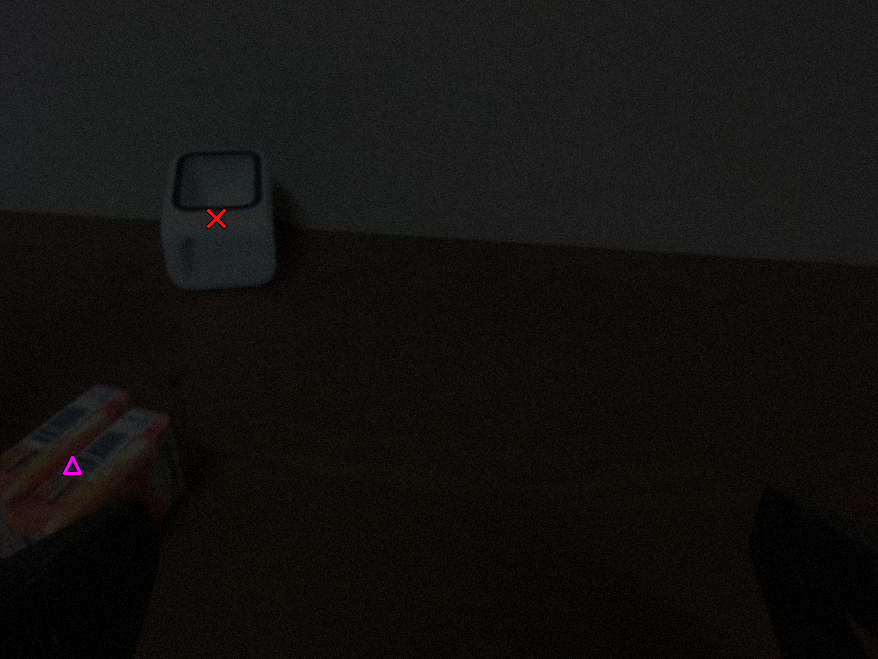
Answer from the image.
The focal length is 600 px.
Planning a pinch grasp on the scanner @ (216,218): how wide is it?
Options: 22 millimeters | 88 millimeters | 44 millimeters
88 millimeters

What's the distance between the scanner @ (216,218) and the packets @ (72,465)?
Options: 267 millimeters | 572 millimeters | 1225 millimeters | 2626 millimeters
267 millimeters

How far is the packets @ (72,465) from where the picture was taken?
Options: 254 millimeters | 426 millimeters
254 millimeters

